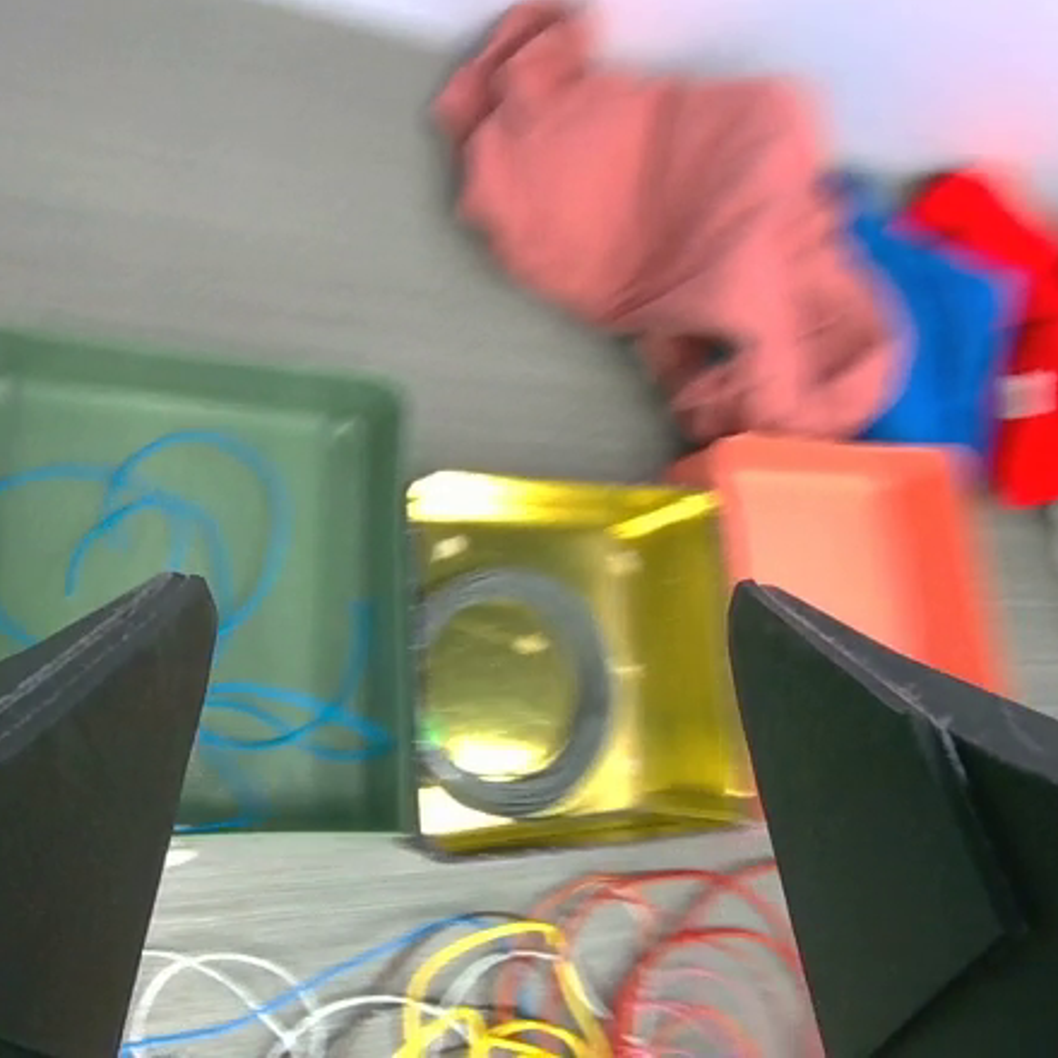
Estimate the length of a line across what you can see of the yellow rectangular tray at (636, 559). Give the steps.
Actual size: about 17.1 cm
Edge pixels: (577, 484), (588, 843)
Apparent size = sqrt((588 - 577)^2 + (843 - 484)^2) = 359 px
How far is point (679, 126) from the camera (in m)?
0.539
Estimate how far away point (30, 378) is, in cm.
41.0
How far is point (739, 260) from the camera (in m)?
0.472
